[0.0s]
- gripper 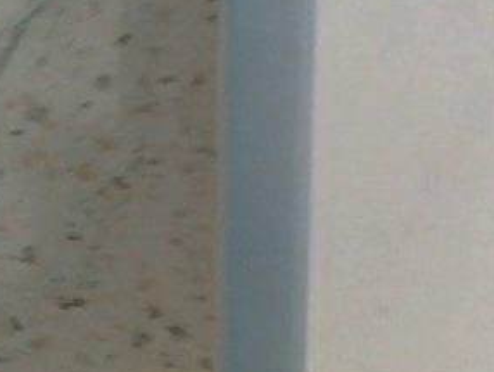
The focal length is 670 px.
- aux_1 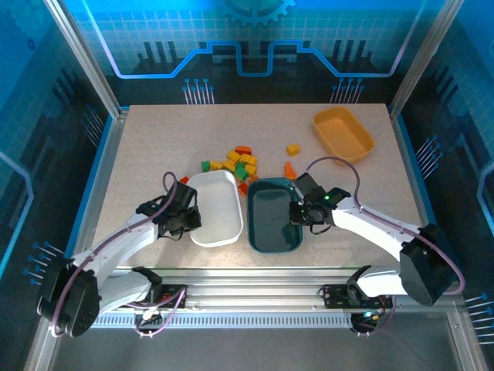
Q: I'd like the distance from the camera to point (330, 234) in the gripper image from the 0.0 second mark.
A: Its depth is about 0.144 m.
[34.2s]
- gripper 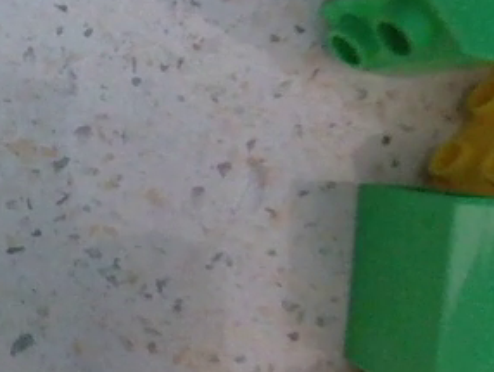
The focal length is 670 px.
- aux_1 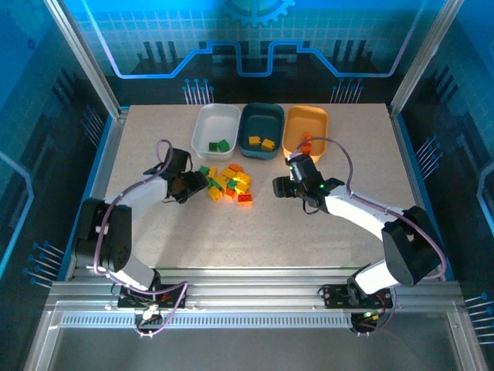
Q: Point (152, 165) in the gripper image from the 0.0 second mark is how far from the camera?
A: It's about 0.136 m away.
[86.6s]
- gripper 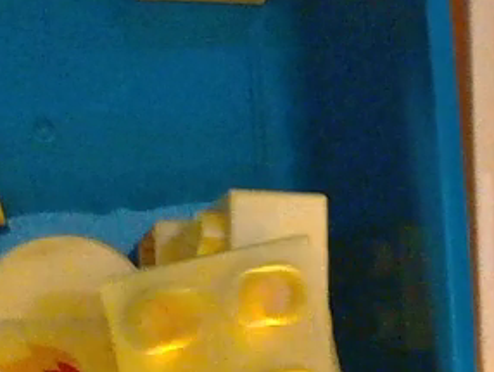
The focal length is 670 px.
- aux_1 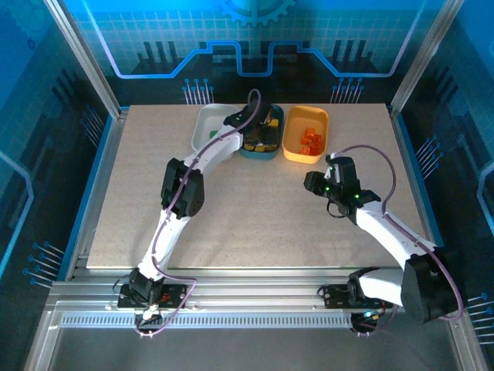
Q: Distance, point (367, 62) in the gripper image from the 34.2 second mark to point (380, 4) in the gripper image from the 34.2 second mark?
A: The distance is about 0.013 m.
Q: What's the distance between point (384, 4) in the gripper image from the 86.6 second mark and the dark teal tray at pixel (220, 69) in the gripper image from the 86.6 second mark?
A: It comes to 0.055 m.
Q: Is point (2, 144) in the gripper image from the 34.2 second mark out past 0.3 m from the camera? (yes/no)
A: no
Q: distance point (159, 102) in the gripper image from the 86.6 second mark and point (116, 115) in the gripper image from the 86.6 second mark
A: I get 0.013 m.
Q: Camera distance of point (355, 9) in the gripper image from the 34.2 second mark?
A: It's 0.125 m away.
